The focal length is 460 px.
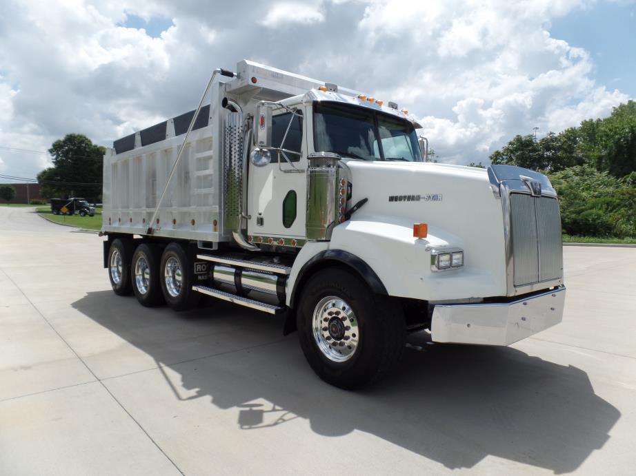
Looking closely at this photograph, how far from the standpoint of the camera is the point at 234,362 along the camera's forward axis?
194 inches

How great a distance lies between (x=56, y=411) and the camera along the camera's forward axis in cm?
370

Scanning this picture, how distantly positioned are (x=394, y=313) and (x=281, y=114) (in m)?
2.62

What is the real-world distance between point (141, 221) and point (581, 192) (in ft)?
78.6

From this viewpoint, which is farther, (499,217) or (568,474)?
(499,217)

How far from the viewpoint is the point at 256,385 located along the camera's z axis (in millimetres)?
4285

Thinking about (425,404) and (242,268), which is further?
(242,268)

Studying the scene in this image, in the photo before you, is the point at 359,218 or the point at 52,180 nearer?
the point at 359,218

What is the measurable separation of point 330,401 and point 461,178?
2.20 meters

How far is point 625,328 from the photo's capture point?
6.38 meters

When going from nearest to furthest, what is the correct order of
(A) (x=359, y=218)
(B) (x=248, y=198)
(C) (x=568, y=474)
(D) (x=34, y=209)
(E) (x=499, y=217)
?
(C) (x=568, y=474) → (E) (x=499, y=217) → (A) (x=359, y=218) → (B) (x=248, y=198) → (D) (x=34, y=209)

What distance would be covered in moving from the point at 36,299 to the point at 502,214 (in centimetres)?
809

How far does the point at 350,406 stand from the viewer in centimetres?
382

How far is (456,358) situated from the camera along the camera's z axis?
5.16m

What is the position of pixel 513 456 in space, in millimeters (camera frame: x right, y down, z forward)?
(1317, 1473, 3092)

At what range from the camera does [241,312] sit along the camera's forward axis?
741 centimetres

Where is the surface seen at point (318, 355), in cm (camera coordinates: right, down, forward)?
(0, 111, 430)

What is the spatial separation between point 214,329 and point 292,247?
1999 millimetres

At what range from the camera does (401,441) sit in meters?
3.28

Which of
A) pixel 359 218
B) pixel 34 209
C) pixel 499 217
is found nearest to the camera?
pixel 499 217

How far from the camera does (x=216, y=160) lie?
5.96m

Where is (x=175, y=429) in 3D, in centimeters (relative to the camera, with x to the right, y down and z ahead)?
(-106, 143, 343)

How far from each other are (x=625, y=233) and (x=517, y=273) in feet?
72.8
